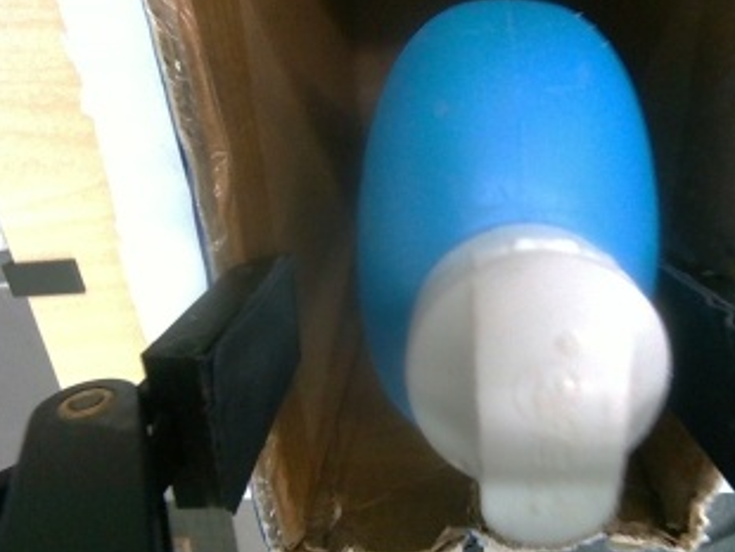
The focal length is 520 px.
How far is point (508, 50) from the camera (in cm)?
7.2
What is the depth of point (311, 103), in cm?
14.9
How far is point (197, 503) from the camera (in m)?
0.07
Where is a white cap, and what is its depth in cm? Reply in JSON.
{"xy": [539, 370], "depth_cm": 5.0}
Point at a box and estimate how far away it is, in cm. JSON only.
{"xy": [278, 53], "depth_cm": 12.2}
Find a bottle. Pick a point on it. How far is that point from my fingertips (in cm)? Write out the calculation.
Where the fingertips would meet: pixel (464, 304), depth ≈ 11.4 cm
Bottle: pixel (518, 117), depth ≈ 6.8 cm
Forward = object depth - fingertip depth = 6.8 - 11.4 = -4.6 cm
Right of the fingertips ≈ 0.3 cm
Down from the fingertips ≈ -2.8 cm
Total distance = √(forward² + right² + down²) = √((-4.6)² + 0.3² + (-2.8)²) = 5.4 cm
